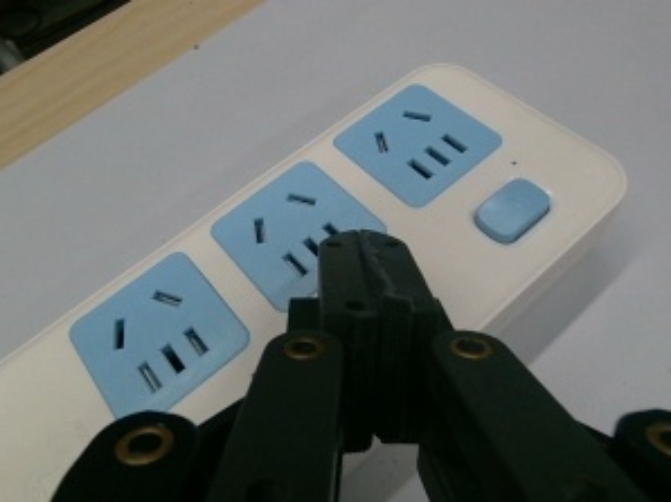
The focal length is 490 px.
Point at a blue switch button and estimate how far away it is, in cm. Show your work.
Location: (514, 208)
Edges: (495, 194), (530, 229)
Size in the image = √((530 − 495)² + (229 − 194)²) = 49 px
True size ≈ 1.2 cm
Distance = focal length × true size / size in the image = 490 × 1.2 / 49 = 12.0 cm
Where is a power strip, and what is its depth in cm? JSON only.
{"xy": [449, 169], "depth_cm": 12.8}
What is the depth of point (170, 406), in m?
0.106
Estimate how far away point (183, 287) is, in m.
0.120
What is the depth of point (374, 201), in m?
0.126
